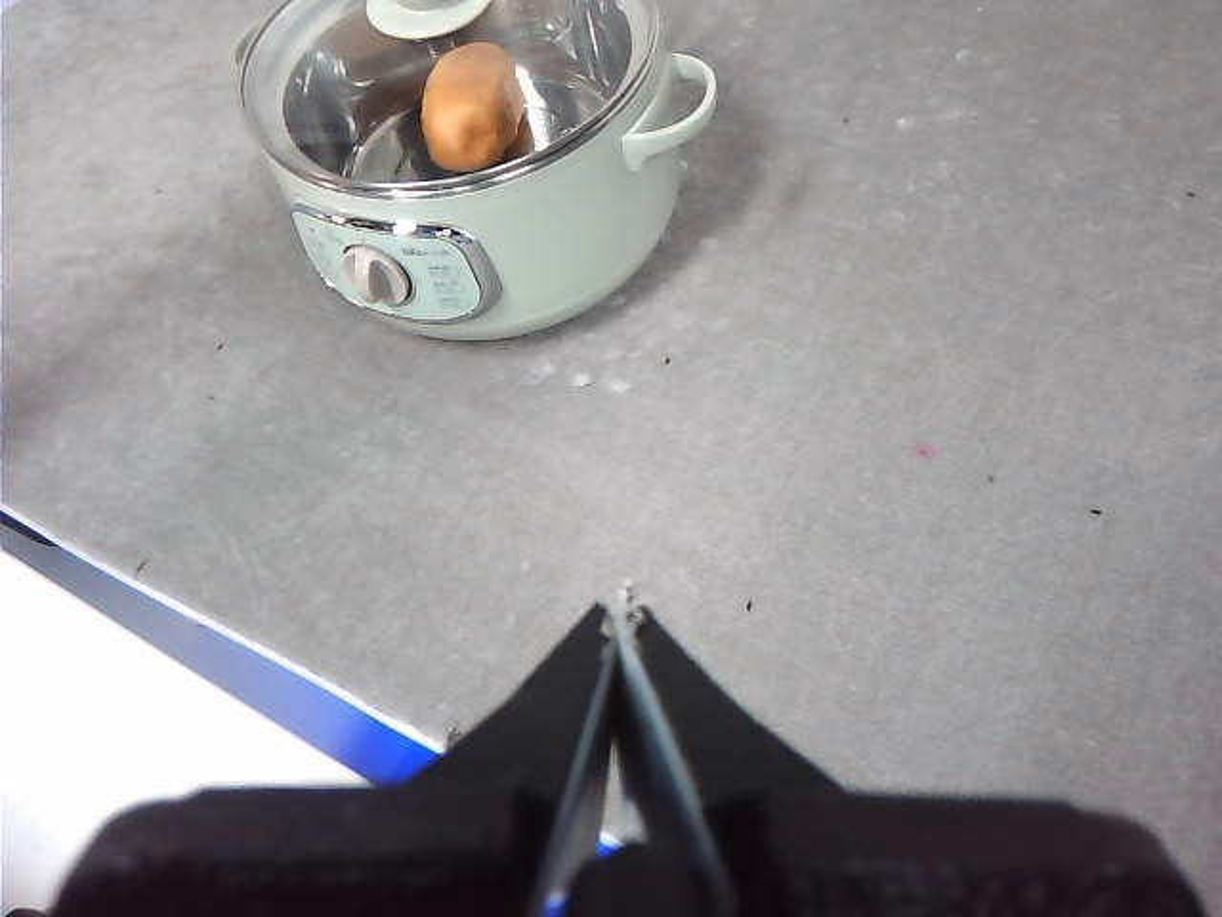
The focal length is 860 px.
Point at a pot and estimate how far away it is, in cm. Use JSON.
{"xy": [476, 182], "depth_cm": 43.0}
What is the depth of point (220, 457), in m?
0.528
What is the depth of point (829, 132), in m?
0.605
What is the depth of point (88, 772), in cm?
44.1
